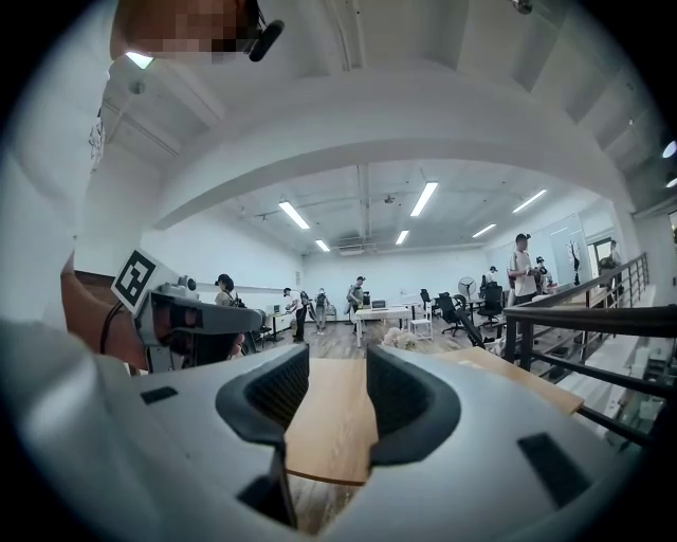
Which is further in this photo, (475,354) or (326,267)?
(326,267)

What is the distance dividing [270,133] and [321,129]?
1.497 ft

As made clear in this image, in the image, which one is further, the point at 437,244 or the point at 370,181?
the point at 437,244

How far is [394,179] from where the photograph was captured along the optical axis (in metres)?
3.189

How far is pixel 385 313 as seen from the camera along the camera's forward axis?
125.31 inches

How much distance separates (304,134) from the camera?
95.1 centimetres

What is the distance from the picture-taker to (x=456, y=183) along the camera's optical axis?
3.143 m

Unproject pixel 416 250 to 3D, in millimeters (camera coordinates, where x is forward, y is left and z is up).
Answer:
(5741, -2995, 724)

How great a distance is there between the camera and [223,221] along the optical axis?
9.548 feet

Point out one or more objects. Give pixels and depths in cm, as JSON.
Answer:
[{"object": "flowers", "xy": [399, 339], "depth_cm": 56.3}]

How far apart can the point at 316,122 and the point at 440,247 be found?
20.236 feet

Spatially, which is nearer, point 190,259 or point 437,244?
point 190,259

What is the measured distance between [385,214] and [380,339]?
3604 mm

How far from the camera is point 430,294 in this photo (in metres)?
5.589

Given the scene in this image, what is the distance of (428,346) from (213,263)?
4522mm

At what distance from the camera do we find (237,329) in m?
0.146

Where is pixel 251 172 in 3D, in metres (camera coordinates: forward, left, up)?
(1.004, 0.654, 0.731)

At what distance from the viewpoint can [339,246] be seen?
19.652 ft
